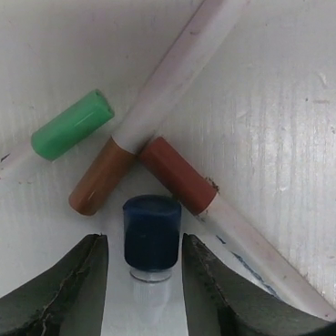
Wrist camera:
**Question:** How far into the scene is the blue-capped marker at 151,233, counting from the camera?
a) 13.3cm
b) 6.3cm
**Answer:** a

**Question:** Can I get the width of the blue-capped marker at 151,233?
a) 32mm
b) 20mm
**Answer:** b

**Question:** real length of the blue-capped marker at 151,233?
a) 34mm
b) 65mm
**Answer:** a

